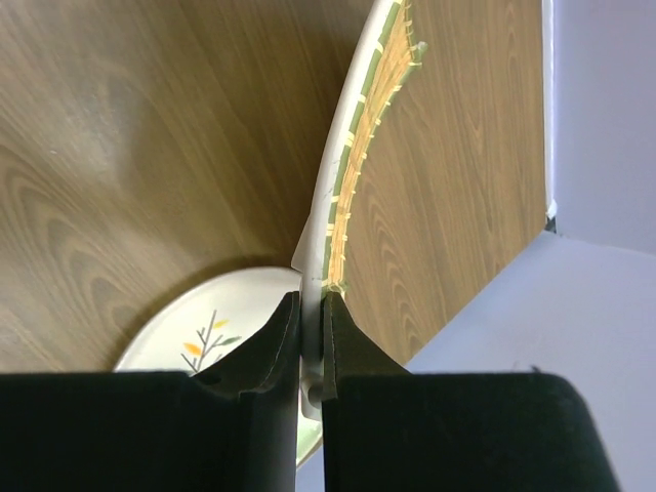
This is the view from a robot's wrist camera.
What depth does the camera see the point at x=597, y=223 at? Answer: 569 mm
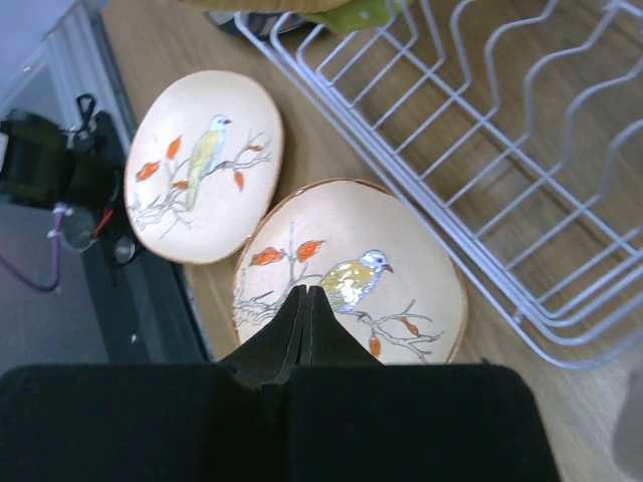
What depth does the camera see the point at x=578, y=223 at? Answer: 272 mm
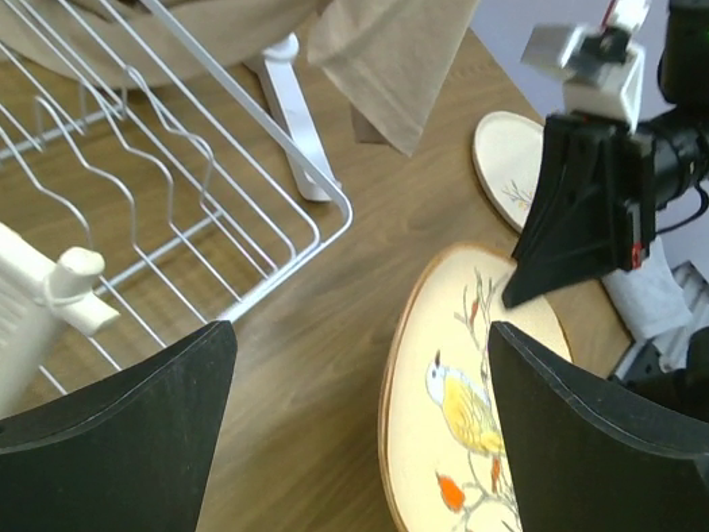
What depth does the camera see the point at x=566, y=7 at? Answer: 731 mm
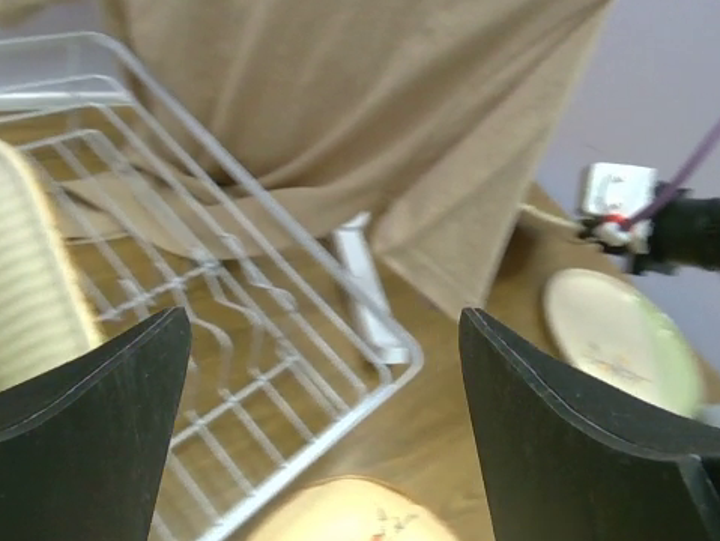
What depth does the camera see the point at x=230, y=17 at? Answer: 406 mm
